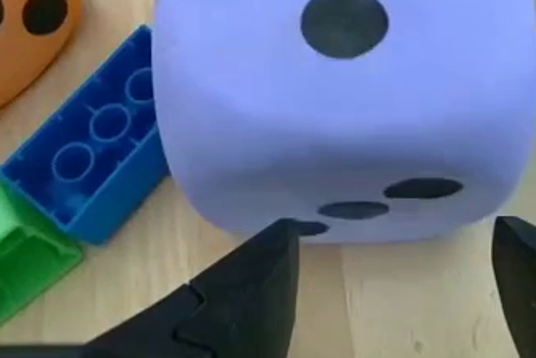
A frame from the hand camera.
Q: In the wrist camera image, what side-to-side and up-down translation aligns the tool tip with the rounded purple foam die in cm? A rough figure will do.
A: left by 1; up by 4
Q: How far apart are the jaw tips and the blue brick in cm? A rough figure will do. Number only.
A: 10
